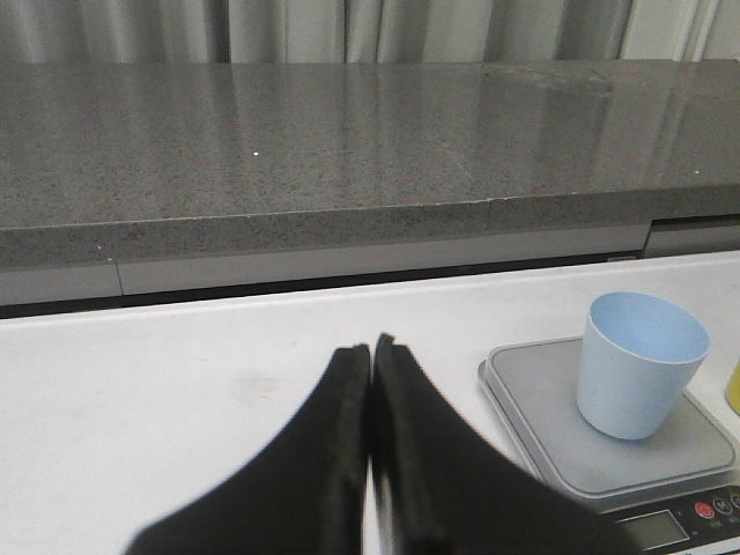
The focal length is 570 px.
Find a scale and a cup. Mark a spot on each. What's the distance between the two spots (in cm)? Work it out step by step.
Scale: pixel (664, 485), depth ≈ 36.7 cm
Cup: pixel (645, 346), depth ≈ 39.9 cm
Gap across the image ≈ 8.4 cm
Depth gap = 39.9 - 36.7 = 3.2 cm
Distance = sqrt(gap across the image^2 + depth gap^2) = sqrt(8.4^2 + 3.2^2) = 9.0 cm
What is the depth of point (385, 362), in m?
0.112
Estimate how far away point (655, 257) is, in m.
0.692
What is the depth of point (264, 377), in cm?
48.8
